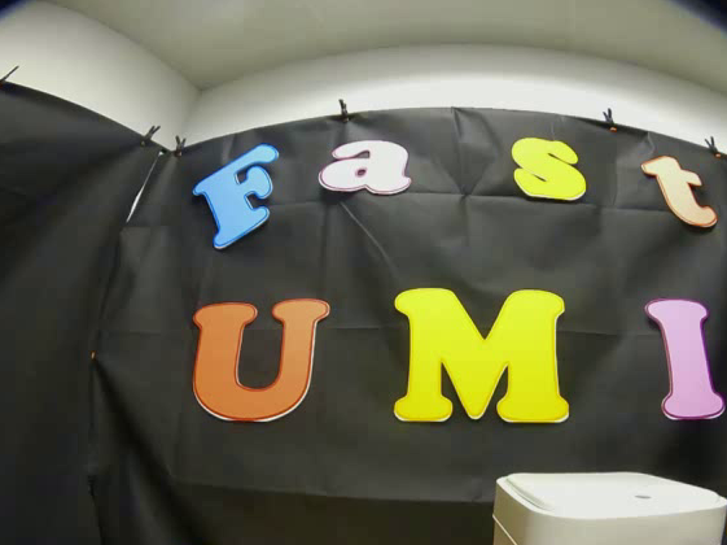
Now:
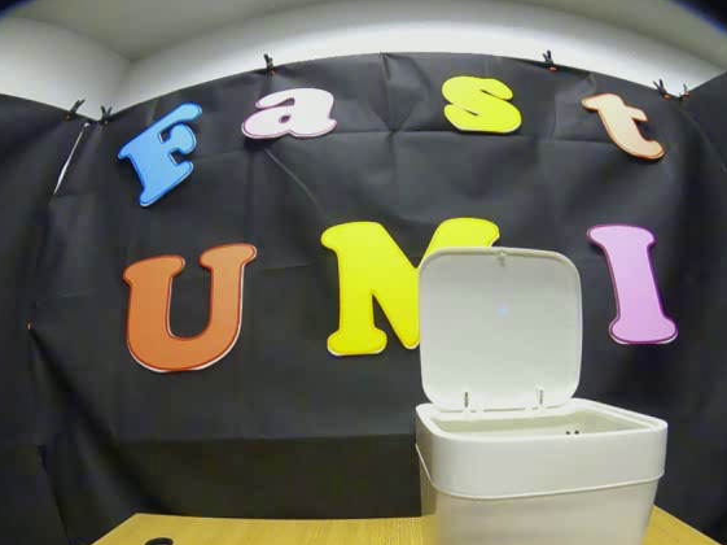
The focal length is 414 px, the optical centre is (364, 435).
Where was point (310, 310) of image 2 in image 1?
[379, 373]
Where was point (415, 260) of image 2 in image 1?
[484, 331]
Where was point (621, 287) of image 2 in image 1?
[674, 363]
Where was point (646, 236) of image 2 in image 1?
[699, 311]
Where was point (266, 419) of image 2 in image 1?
[328, 476]
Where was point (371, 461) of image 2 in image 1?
[428, 525]
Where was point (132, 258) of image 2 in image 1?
[204, 301]
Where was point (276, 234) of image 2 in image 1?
[350, 292]
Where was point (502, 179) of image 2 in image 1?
[567, 250]
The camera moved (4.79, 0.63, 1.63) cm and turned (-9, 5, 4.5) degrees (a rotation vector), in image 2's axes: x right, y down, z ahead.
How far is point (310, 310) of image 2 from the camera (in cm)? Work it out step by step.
Match in image 1: (379, 373)
Lens distortion: too large to triangulate
Depth by eye ~ 73.3 cm
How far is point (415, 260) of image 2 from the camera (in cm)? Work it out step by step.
Match in image 1: (484, 331)
Lens distortion: too large to triangulate
Depth by eye ~ 72.6 cm
